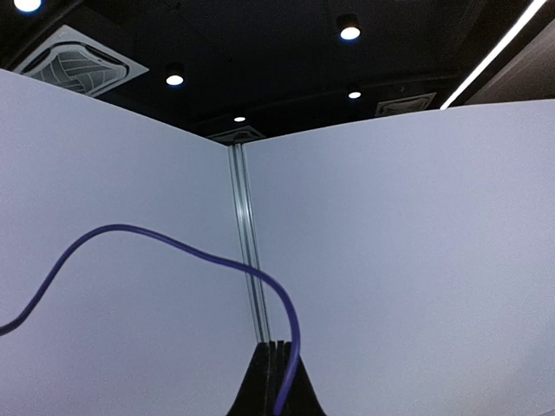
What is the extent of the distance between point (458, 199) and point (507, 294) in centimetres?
28.6

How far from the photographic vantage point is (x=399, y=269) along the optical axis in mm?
636

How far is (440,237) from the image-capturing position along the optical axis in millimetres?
608

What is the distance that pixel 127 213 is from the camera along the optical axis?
36.3 cm

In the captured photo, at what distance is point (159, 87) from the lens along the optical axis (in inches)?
127.85

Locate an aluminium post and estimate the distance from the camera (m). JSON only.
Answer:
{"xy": [247, 243], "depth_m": 0.712}

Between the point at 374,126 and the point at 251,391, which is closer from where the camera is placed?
the point at 251,391

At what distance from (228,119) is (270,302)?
3.409 metres

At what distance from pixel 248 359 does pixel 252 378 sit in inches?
25.69

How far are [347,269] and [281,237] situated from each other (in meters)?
0.175

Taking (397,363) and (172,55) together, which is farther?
(172,55)

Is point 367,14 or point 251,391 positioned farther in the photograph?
point 367,14

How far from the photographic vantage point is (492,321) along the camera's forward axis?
1.860 feet

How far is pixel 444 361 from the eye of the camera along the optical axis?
60.1 cm

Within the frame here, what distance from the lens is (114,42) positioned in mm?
1806

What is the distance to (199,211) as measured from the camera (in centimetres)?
55.0

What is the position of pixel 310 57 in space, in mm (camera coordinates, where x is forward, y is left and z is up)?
(3268, -426, 1772)

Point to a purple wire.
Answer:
(173, 243)

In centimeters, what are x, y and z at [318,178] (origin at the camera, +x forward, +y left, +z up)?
(68.2, -10.2, 5.8)
